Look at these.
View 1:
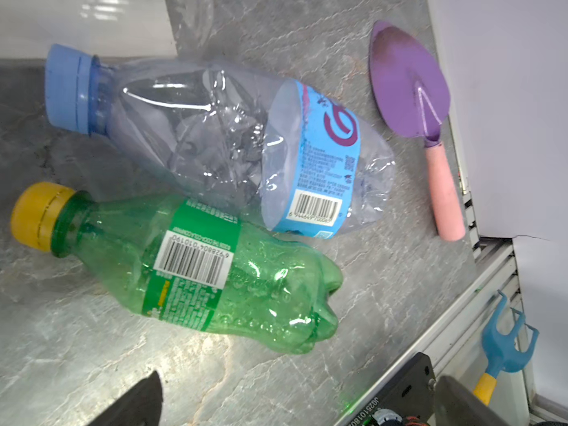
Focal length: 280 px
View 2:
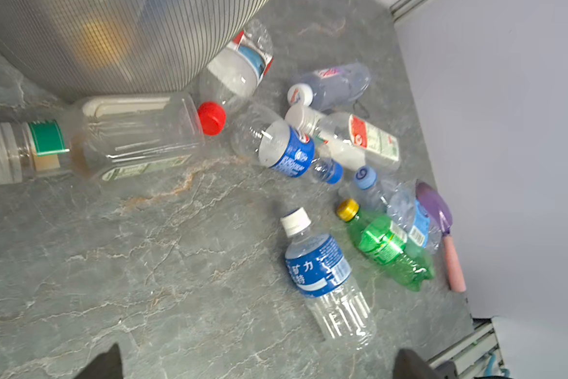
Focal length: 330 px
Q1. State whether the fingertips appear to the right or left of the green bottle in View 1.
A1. right

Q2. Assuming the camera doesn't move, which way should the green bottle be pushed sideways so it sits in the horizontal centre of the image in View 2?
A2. left

